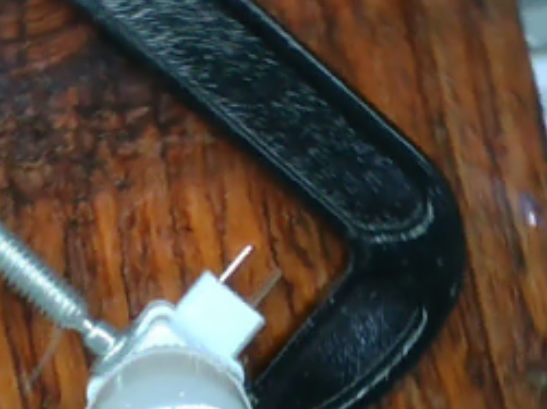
Estimate the distance from the camera to pixel (465, 329). In m, please. 0.377 m
Looking at this photo, what's the depth of pixel (271, 381) in m? 0.355 m
What's the depth of pixel (517, 292) in this frame in m? 0.379 m
Distance of pixel (384, 51) from the lens in m? 0.370 m
How far away from the viewer does pixel (319, 301) sit in m? 0.363 m
What is the distance between the camera and pixel (539, 9) in m? 0.376 m
